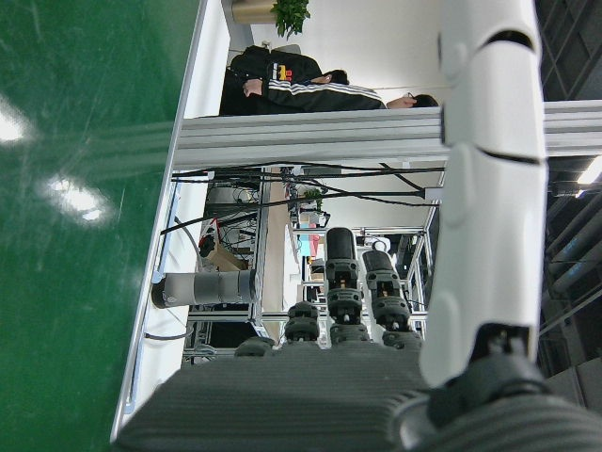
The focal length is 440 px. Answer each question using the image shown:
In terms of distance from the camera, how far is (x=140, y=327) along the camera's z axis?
10.84 inches

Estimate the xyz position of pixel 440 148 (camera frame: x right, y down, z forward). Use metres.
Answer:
(0.158, -0.092, 0.499)

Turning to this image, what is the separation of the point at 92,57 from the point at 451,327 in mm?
231

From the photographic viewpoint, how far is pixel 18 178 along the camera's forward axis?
170 millimetres

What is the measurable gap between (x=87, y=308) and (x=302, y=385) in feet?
0.555

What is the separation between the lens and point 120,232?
0.825 ft

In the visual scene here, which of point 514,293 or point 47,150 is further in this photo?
point 47,150

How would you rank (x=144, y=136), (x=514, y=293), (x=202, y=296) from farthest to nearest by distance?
1. (x=202, y=296)
2. (x=144, y=136)
3. (x=514, y=293)

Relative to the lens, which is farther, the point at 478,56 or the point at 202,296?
the point at 202,296

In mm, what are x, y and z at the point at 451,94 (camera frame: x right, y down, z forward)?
(26, -24, 77)

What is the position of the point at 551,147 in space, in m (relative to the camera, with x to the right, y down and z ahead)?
(0.281, -0.092, 0.491)

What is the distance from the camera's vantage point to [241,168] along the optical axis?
0.529 m

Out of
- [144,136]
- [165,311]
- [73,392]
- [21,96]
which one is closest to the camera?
[21,96]

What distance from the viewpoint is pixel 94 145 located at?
22.5 cm

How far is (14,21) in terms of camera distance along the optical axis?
0.171m

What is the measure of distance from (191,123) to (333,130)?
0.573 feet

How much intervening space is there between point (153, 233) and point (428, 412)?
25.7 centimetres

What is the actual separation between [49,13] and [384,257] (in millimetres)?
199

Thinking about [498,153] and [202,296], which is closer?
[498,153]

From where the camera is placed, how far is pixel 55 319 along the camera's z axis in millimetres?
190

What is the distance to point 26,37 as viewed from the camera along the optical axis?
17.7 cm

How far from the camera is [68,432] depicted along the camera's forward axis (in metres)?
0.197
